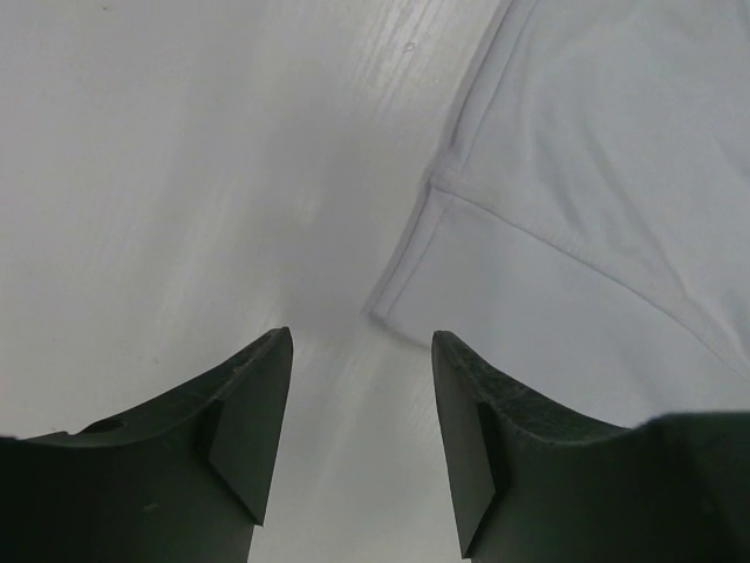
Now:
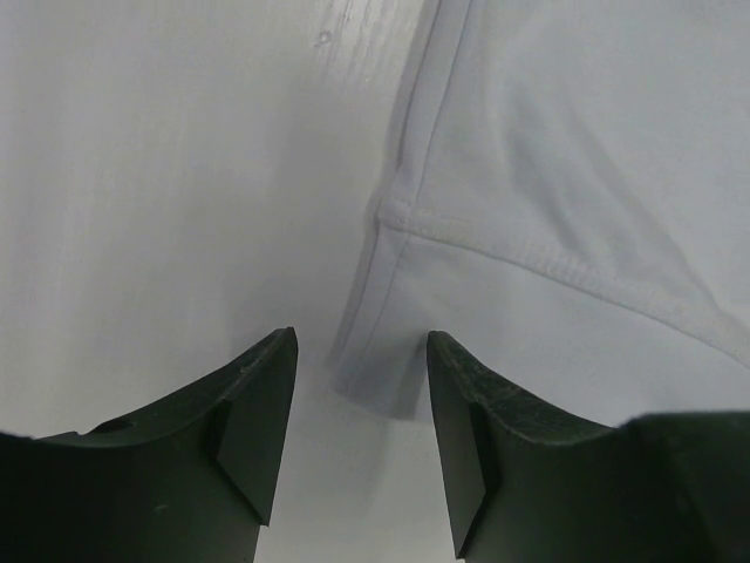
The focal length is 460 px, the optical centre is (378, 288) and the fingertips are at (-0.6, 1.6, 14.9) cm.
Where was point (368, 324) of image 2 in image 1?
[411, 264]
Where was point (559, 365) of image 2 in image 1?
[554, 320]
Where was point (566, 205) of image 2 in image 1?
[573, 190]
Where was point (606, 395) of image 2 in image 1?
[588, 354]
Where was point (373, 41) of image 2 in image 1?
[444, 54]
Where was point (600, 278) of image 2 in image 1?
[594, 251]
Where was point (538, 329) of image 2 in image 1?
[541, 286]
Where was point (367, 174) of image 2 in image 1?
[427, 148]
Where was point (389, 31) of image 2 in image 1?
[457, 49]
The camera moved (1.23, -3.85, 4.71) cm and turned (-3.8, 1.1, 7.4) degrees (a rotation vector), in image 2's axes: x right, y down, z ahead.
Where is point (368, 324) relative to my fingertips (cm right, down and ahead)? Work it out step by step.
Same point in image 1: (411, 264)
Lens distortion: small
Without the rotation = (411, 264) rotated by (3.8, -1.1, -7.4) degrees = (397, 230)
Parallax in y = 230 − 324 = -94 px
Pixels from centre = 230 − 288 = -58 px
Depth = (focal length × move down − pixels from centre × move ahead) ÷ parallax = (460 × (-3.85) − (-58) × 4.71) ÷ (-94) = (-1771 − (-273.18)) ÷ (-94) = -1497.82 ÷ (-94) = 15.9 cm
Right of the camera = (x − centre x) × depth ÷ focal length = (368 − 378) × 15.9 ÷ 460 = -0.3 cm
Down from the camera = (y − centre y) × depth ÷ focal length = (324 − 288) × 15.9 ÷ 460 = 1.2 cm
From the fingertips = (right, down, depth) − fingertips = (-0.3, 1.2, 15.9) − (-0.6, 1.6, 14.9) = (0.3, -0.4, 1.0) cm
Between the fingers? maybe
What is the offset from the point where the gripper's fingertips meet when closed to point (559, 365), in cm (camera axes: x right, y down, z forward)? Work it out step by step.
Same point in image 1: (554, 320)
Lens distortion: small
Without the rotation = (554, 320) rotated by (3.8, -1.1, -7.4) degrees = (545, 267)
Parallax in y = 267 − 365 = -98 px
Pixels from centre = 267 − 288 = -21 px
Depth = (focal length × move down − pixels from centre × move ahead) ÷ parallax = (460 × (-3.85) − (-21) × 4.71) ÷ (-98) = (-1771 − (-98.91)) ÷ (-98) = -1672.09 ÷ (-98) = 17.1 cm
Right of the camera = (x − centre x) × depth ÷ focal length = (559 − 378) × 17.1 ÷ 460 = 6.7 cm
Down from the camera = (y − centre y) × depth ÷ focal length = (365 − 288) × 17.1 ÷ 460 = 2.9 cm
From the fingertips = (right, down, depth) − fingertips = (6.7, 2.9, 17.1) − (-0.6, 1.6, 14.9) = (7.3, 1.3, 2.2) cm
Between the fingers? no
